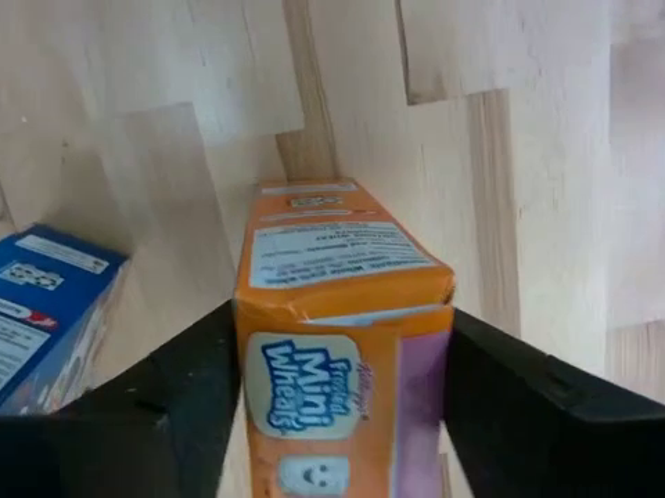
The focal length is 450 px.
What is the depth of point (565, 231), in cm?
21.0
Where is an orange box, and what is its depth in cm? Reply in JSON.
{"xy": [345, 289], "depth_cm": 8.4}
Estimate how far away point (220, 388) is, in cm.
8.2
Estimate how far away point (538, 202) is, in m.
0.205
